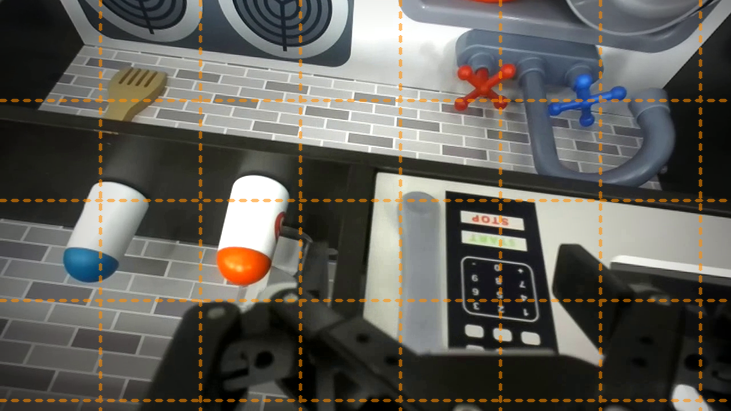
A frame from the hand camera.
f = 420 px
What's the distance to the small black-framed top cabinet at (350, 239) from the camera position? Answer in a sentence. Looking through the camera, the small black-framed top cabinet at (350, 239) is about 7.9 inches away.
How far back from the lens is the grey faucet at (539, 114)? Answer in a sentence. Seen from the camera, the grey faucet at (539, 114) lies at a depth of 13.3 inches.
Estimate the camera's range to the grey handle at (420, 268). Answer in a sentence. Seen from the camera, the grey handle at (420, 268) lies at a depth of 6.8 inches.
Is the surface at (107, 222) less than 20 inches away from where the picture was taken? yep
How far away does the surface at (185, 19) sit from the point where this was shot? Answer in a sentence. The z-distance from the camera to the surface at (185, 19) is 15.5 inches.
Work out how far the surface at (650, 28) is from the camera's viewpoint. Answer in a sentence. Relative to the camera, the surface at (650, 28) sits at a depth of 13.0 inches.
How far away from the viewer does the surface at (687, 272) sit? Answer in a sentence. The camera's distance to the surface at (687, 272) comes out to 8.1 inches.
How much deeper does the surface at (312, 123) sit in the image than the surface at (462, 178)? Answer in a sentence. The front-to-back separation from the surface at (462, 178) back to the surface at (312, 123) is 7.0 inches.
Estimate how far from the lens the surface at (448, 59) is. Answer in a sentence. The surface at (448, 59) lies at roughly 15.8 inches from the camera.
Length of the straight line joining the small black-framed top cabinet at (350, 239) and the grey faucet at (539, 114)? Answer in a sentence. The distance of the small black-framed top cabinet at (350, 239) from the grey faucet at (539, 114) is about 8.7 inches.
